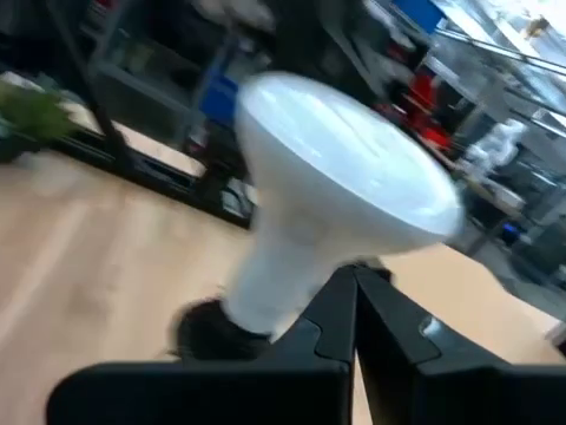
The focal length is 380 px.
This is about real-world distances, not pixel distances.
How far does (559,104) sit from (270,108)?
550.5 cm

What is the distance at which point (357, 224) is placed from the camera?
0.119 m

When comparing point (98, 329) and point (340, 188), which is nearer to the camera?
point (340, 188)

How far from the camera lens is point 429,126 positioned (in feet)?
12.603

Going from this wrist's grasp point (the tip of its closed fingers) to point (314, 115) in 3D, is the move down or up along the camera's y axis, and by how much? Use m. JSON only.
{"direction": "up", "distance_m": 0.053}

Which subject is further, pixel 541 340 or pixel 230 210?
pixel 541 340

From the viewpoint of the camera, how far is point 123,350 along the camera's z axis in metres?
0.392

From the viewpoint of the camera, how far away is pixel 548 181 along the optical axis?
458.7cm

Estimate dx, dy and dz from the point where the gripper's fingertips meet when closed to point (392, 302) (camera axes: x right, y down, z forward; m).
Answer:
(0.003, 0.000, -0.029)

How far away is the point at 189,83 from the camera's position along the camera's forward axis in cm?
263.4

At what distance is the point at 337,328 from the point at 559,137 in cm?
562.9

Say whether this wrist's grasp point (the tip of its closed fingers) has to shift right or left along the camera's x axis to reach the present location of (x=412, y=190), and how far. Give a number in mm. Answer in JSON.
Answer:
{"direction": "right", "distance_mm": 25}

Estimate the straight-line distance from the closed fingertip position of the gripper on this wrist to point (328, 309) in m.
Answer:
0.034

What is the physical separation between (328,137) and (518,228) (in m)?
5.275

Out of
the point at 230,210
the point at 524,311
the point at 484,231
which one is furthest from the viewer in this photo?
the point at 484,231

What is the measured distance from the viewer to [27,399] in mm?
318

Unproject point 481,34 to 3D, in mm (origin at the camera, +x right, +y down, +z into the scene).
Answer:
(2350, -2101, 4301)

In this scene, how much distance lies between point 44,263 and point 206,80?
2415 mm

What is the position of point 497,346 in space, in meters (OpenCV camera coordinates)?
(0.526, 0.329, 0.888)

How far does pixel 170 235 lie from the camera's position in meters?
0.574

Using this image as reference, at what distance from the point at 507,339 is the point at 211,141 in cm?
90.8

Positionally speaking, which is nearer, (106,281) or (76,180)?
(106,281)

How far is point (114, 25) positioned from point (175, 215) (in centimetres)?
202.0

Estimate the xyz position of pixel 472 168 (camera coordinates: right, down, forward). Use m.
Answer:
(1.638, -0.383, 3.163)

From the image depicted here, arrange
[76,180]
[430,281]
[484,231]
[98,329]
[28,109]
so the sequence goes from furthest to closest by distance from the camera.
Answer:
1. [484,231]
2. [430,281]
3. [76,180]
4. [28,109]
5. [98,329]

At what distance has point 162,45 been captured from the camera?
2.603m

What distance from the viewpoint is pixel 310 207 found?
0.121 metres
